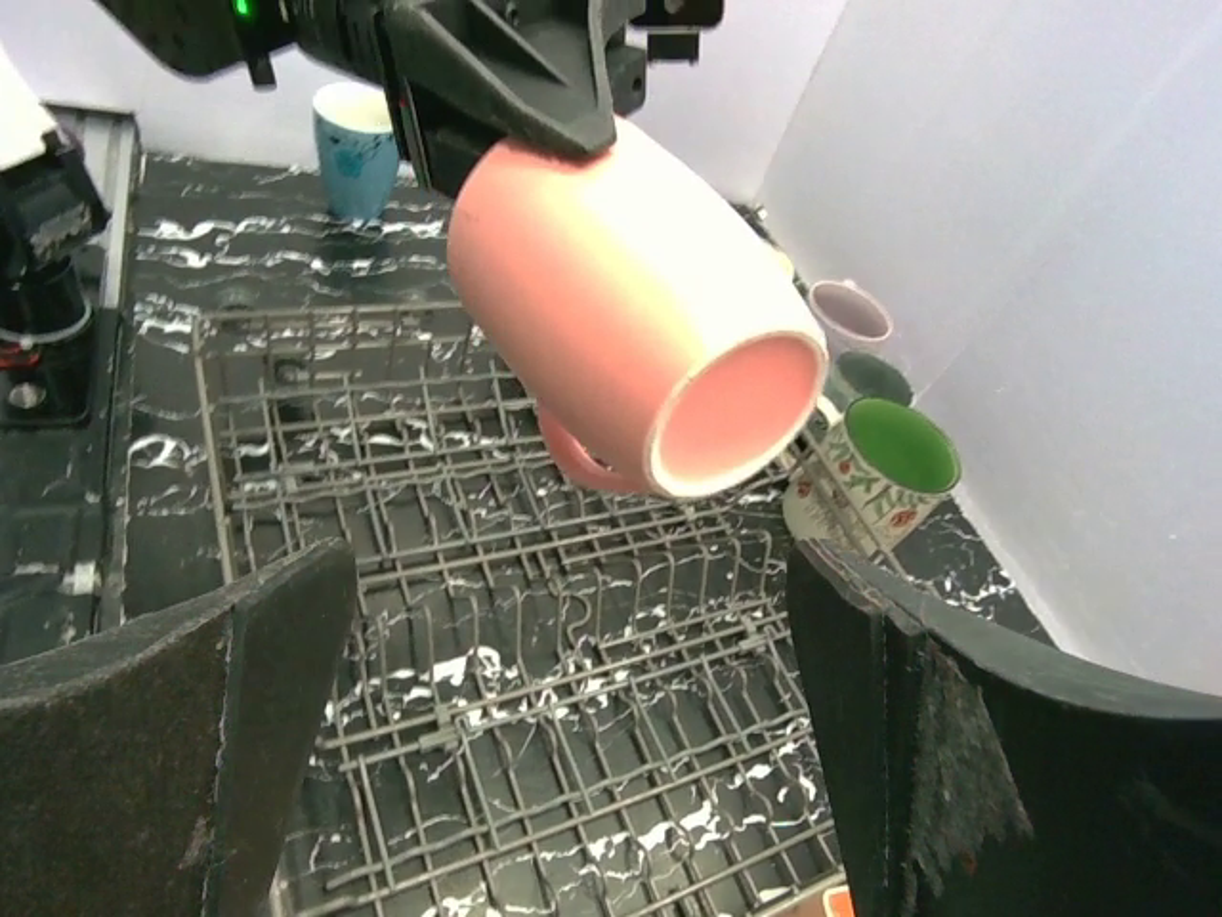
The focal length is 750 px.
**Question:** Considering only the image's vertical axis, to reach the tan cup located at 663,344, which way does the dish rack located at 566,726 need to move?
1: down
2: up
**Answer:** 2

**Question:** is a 4.9 centimeters opening between the fingers wide enough for the tan cup?
1: Yes
2: No
**Answer:** 2

**Question:** Going by the image alone, is the dish rack located at 566,726 on the right or the left of the green-lined mug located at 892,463?
1: right
2: left
**Answer:** 2

